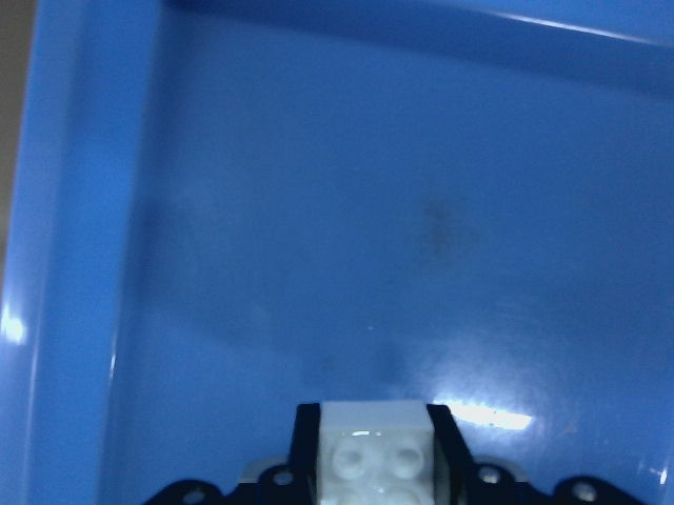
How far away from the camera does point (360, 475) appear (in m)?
0.142

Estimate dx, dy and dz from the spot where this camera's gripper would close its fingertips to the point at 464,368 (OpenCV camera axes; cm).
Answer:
(3.4, -1.5, 2.2)

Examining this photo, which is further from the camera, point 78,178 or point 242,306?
point 242,306

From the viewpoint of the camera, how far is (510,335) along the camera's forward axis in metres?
0.181

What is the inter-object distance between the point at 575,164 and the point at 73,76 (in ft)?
0.559

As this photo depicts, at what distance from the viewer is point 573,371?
0.183m

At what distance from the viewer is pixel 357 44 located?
0.170 metres

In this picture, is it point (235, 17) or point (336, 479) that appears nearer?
point (336, 479)

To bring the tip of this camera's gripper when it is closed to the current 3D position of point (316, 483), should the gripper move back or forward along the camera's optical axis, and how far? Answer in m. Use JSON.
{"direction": "back", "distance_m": 0.030}

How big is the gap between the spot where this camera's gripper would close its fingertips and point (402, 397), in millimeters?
27

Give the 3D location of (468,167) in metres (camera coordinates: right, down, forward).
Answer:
(0.046, -0.031, 0.175)

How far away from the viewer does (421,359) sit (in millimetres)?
183

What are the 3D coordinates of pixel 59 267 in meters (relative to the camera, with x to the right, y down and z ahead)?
(-0.091, 0.004, 0.158)

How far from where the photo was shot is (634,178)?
0.174 meters

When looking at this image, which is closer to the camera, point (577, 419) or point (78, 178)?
point (78, 178)

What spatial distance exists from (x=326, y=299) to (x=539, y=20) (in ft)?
0.398

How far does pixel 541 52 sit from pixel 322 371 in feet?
0.454

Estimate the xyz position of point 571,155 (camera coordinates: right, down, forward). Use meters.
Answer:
(0.082, -0.035, 0.173)

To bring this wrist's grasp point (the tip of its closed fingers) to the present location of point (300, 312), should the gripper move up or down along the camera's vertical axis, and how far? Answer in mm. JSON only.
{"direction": "up", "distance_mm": 36}

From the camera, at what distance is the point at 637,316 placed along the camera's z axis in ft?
0.590

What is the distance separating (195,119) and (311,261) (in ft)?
0.215

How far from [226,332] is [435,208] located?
0.295 ft

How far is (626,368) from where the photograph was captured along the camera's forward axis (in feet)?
0.598

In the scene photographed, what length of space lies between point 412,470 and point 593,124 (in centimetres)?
13.2

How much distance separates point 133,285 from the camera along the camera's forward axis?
18.2 cm
